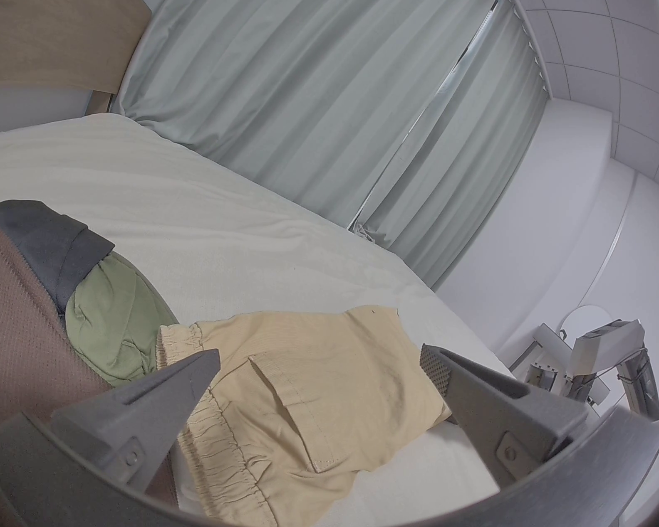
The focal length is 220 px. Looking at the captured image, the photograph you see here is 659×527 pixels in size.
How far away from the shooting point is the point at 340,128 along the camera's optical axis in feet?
3.236

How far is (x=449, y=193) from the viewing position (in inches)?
59.41

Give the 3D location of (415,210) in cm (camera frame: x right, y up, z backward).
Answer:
(62.8, 37.4, -148.7)

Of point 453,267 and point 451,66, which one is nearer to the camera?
point 451,66

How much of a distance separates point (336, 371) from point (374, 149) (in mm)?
1203

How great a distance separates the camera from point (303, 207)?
3.944ft

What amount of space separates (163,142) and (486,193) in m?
2.328

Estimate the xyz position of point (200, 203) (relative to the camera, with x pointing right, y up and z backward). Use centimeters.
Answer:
(-29.6, 13.5, -43.2)

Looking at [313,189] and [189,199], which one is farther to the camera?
[313,189]

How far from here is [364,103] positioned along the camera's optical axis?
93.8cm

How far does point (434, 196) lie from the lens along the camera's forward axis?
1.503 m

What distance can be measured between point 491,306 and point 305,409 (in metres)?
2.177

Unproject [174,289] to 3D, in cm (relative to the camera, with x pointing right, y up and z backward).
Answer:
(-18.6, -3.4, -22.3)

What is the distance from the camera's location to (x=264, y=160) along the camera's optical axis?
3.165ft

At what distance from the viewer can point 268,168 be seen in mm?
998

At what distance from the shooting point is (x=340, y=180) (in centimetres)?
117.5

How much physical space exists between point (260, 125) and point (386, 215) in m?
0.951

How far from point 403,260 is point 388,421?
1.722 metres

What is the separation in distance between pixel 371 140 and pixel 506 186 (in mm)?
1669

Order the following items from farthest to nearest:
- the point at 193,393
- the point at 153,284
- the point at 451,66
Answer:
the point at 451,66 > the point at 153,284 > the point at 193,393

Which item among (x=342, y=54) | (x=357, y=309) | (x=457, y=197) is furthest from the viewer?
(x=457, y=197)

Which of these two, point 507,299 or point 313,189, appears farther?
point 507,299

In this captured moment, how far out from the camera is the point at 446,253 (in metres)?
1.901
